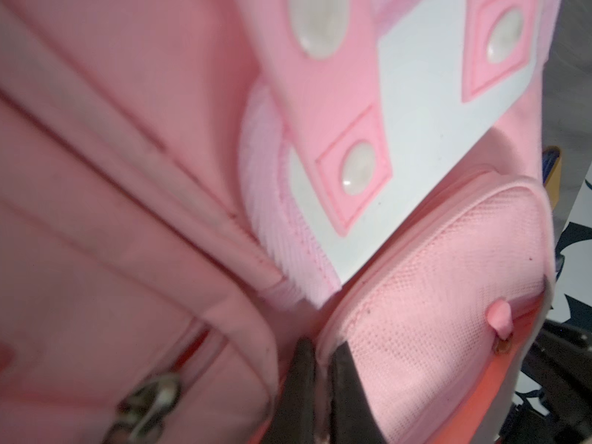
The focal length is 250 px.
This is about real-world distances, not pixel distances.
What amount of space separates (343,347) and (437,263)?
50 millimetres

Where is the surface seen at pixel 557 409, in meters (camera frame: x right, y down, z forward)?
(0.198, 0.133, 0.175)

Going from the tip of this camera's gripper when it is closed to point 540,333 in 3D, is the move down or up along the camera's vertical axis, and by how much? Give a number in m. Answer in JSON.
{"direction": "down", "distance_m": 0.035}

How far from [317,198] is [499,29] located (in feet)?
0.236

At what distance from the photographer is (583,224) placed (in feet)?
1.675

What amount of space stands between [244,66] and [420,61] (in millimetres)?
44

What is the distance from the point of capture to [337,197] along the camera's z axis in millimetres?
63

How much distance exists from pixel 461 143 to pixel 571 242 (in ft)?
2.488

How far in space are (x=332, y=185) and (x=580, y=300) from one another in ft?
2.757

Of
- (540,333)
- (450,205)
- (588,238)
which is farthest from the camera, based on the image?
(588,238)

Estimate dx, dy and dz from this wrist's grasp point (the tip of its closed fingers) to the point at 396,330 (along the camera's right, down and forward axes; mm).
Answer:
(32, -7, 2)

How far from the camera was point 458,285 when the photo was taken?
10.9 cm

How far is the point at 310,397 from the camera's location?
7.0 centimetres

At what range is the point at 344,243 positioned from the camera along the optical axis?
0.236 ft

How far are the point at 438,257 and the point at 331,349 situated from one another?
2.16 inches

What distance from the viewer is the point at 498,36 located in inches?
2.60

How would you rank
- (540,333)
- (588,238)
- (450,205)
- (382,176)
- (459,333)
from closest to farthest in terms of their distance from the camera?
(382,176) → (450,205) → (459,333) → (540,333) → (588,238)

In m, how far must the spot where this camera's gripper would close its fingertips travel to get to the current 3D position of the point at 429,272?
0.054

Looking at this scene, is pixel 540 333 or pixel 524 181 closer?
pixel 524 181

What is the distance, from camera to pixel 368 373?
9.5 cm

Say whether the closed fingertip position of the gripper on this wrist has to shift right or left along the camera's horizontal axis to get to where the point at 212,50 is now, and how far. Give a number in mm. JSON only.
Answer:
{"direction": "left", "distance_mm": 23}

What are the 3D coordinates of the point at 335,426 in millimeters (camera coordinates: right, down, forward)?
(10, 47, 63)

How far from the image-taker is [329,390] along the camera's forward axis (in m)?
0.078

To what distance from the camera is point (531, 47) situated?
76 mm

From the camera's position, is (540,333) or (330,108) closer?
(330,108)

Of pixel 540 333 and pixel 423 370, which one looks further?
pixel 540 333

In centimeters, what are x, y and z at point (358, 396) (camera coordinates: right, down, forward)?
(1.7, 4.4, 6.7)
